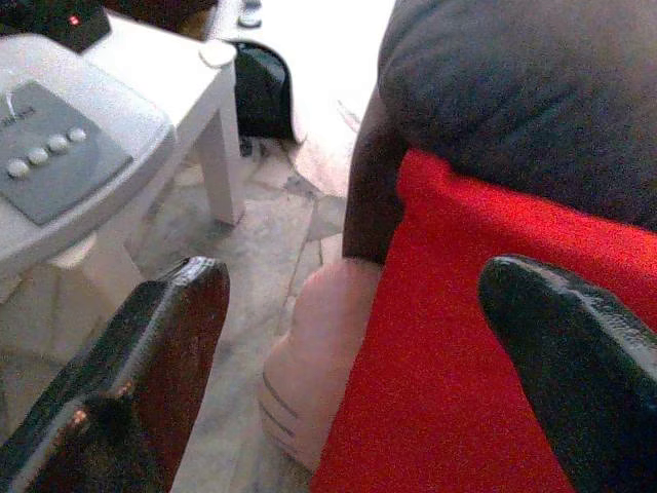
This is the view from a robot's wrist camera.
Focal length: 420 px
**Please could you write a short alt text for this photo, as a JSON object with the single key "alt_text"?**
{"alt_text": "View past two dark gripper jaws of a red cloth by dark padded furniture, with white furniture and a stone-patterned floor to the left."}

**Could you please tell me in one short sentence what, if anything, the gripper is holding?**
The gripper doesn't appear to be holding anything, as its dark jaws are open.

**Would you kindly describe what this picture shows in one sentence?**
Seen between two dark gripper jaws, a bright red cloth lies beside a dark padded piece of furniture, with a pale rounded object next to it, a stone-patterned floor below, and a white table and a light grey panel with round buttons on the left.

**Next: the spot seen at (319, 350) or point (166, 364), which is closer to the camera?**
point (166, 364)

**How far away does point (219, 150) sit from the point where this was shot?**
62.2 cm

